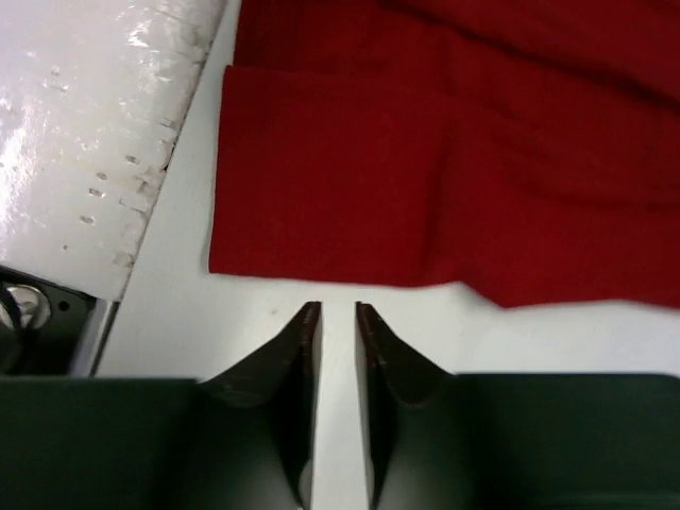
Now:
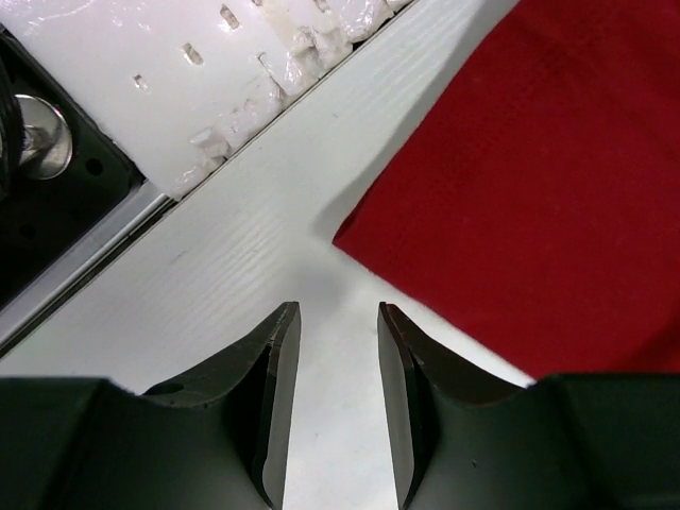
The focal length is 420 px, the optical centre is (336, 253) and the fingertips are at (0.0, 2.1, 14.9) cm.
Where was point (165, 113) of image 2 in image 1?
[87, 256]
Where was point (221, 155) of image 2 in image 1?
[129, 262]
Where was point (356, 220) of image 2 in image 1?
[215, 253]
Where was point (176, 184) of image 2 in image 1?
[113, 291]
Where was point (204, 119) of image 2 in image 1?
[109, 248]
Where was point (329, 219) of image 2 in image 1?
[203, 261]
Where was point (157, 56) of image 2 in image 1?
[69, 231]
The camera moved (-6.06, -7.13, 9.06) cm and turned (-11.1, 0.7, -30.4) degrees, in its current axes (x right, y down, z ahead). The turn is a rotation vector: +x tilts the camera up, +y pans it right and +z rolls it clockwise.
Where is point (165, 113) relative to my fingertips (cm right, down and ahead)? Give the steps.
Same point in image 1: (87, 256)
Lens distortion: small
With the camera's turn undone = (87, 256) rotated by (11.1, -0.7, 30.4) degrees = (124, 41)
Disparity in y = 41 - 113 = -72 px
Pixels from centre = 41 - 253 = -212 px
Depth = (focal length * move down - pixels from centre * move ahead) / disparity = (420 * (-7.13) - (-212) * 9.06) / (-72) = (-2994.6 - (-1920.72)) / (-72) = -1073.88 / (-72) = 14.9 cm
Right of the camera = (x - centre x) * depth / focal length = (165 - 336) * 14.9 / 420 = -6.1 cm
Down from the camera = (y - centre y) * depth / focal length = (113 - 253) * 14.9 / 420 = -5.0 cm
Offset = (right, down, depth) - fingertips = (-6.1, -5.0, 14.9) - (0.0, 2.1, 14.9) = (-6.1, -7.1, 0.0) cm
Between the fingers? no
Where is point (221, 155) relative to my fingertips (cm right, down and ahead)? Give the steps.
Same point in image 1: (129, 262)
Lens distortion: small
With the camera's turn undone = (129, 262) rotated by (11.1, -0.7, 30.4) degrees = (161, 70)
Disparity in y = 70 - 155 = -85 px
Pixels from centre = 70 - 253 = -183 px
Depth = (focal length * move down - pixels from centre * move ahead) / disparity = (420 * (-7.13) - (-183) * 9.06) / (-85) = (-2994.6 - (-1657.98)) / (-85) = -1336.62 / (-85) = 15.7 cm
Right of the camera = (x - centre x) * depth / focal length = (221 - 336) * 15.7 / 420 = -4.3 cm
Down from the camera = (y - centre y) * depth / focal length = (155 - 253) * 15.7 / 420 = -3.7 cm
Offset = (right, down, depth) - fingertips = (-4.3, -3.7, 15.7) - (0.0, 2.1, 14.9) = (-4.3, -5.8, 0.8) cm
Between the fingers? no
